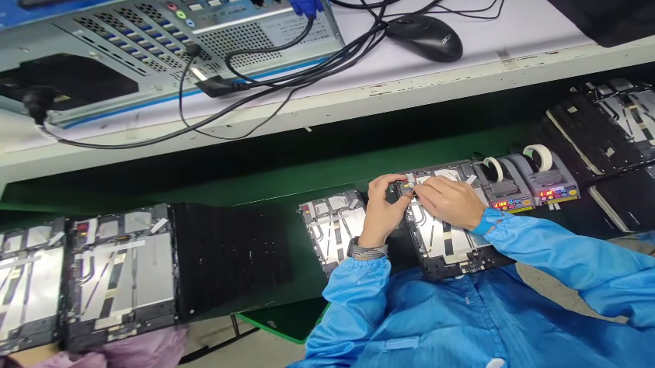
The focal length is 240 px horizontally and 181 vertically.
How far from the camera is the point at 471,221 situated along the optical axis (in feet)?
1.06

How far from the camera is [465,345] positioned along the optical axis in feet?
0.68

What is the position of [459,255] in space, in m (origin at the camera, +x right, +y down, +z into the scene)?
(0.213, 0.157, 0.360)

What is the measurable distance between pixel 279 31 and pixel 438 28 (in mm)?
204

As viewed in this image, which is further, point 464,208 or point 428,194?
point 428,194

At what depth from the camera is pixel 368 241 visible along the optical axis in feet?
1.25

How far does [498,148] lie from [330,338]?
0.69 metres

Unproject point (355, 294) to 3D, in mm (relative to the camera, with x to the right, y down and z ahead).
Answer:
(43, 210, 359)

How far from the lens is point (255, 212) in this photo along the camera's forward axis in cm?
71.5

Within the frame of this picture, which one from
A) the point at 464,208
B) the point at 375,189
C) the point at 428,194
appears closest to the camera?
the point at 464,208

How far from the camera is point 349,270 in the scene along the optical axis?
37.9 cm

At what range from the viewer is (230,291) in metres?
0.56

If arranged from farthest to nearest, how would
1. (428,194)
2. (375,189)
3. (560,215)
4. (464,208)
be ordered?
(560,215), (375,189), (428,194), (464,208)

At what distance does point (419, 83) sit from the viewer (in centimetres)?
30.4

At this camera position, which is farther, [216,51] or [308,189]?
[308,189]

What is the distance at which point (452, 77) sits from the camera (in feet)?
0.96

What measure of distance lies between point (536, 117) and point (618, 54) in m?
0.32

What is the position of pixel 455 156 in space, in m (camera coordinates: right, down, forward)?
(0.379, -0.111, 0.661)

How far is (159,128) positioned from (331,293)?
0.39 m

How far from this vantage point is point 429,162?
700 millimetres

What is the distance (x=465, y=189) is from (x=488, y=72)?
0.22m

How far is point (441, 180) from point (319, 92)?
0.796 ft
